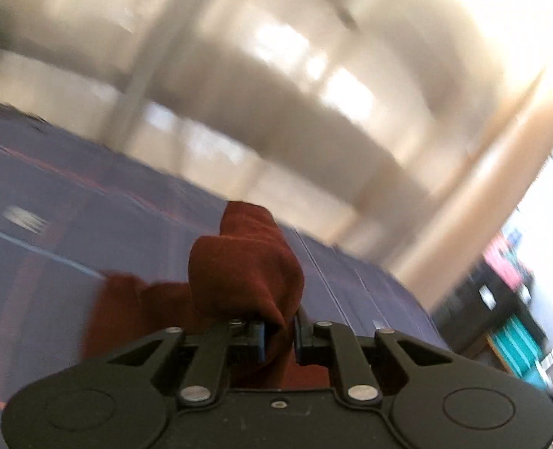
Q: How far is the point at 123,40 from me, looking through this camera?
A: 15.5 in
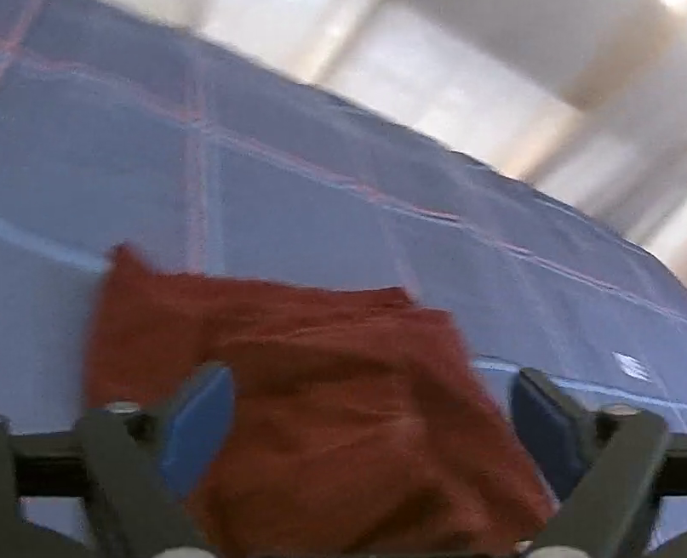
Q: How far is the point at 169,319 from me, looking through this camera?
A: 10.7 in
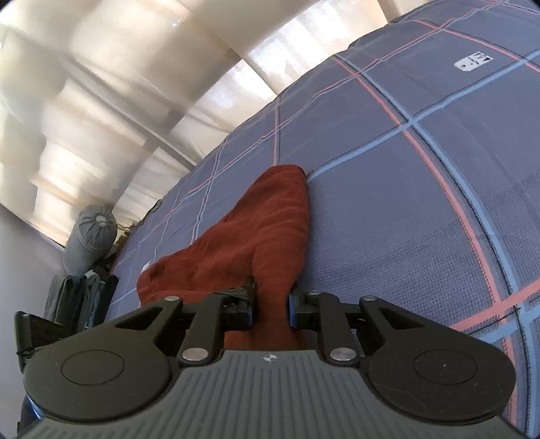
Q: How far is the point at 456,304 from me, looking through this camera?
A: 3.7 in
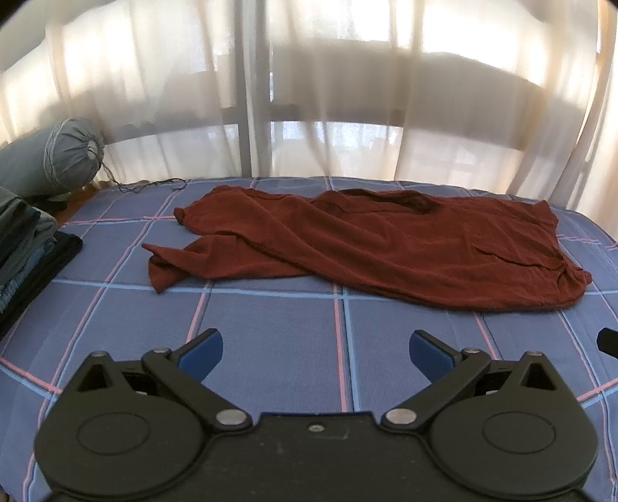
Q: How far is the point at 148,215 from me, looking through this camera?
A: 17.1 in
